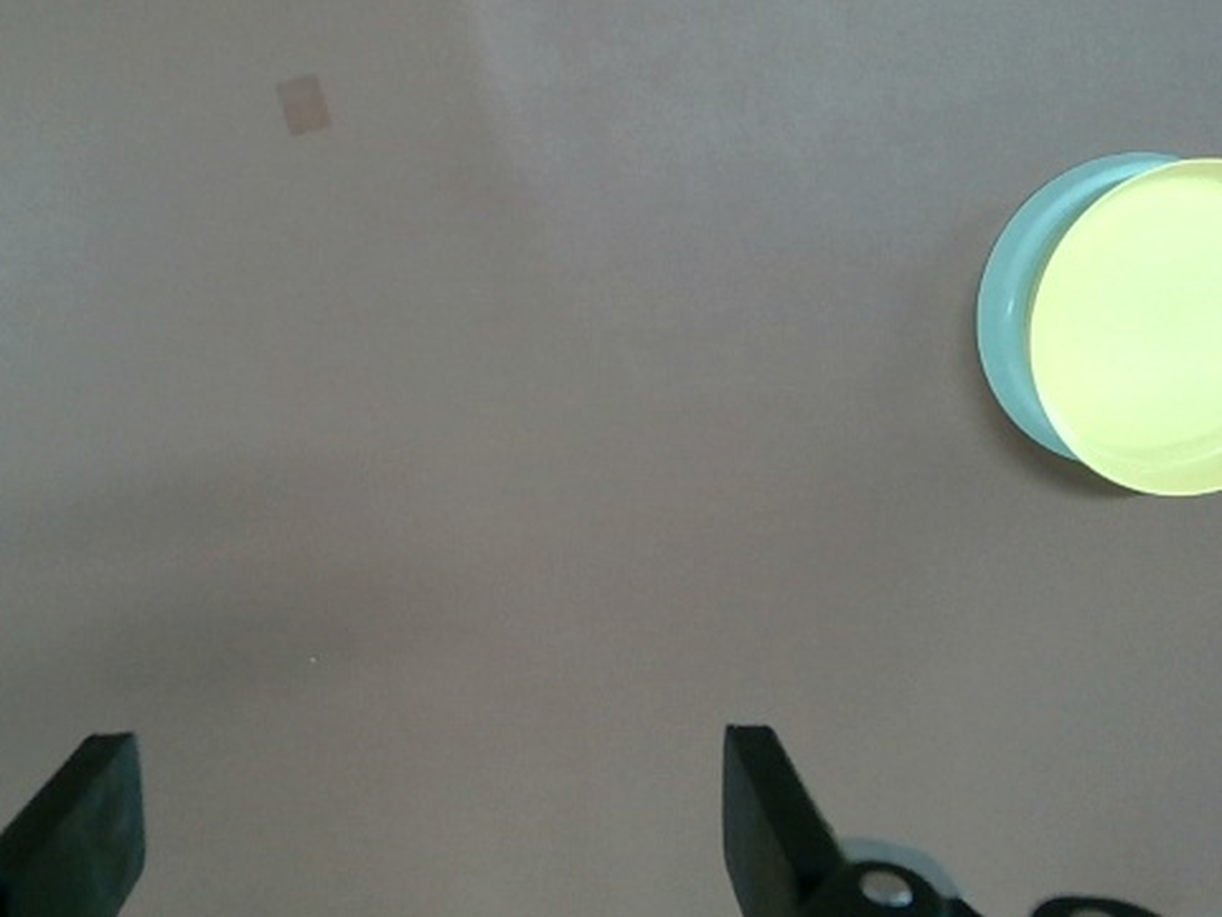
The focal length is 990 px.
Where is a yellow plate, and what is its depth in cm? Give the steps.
Position in the image: (1167, 326)
Opposite edges: (1166, 166), (1166, 494)
Apparent size = 494 − 166 = 328 px
True size ≈ 18.1 cm
Distance from the camera = focal length × true size / apparent size = 990 × 18.1 / 328 = 54.6 cm
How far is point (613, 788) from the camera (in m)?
0.595
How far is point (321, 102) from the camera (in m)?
0.541
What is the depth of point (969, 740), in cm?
59.8
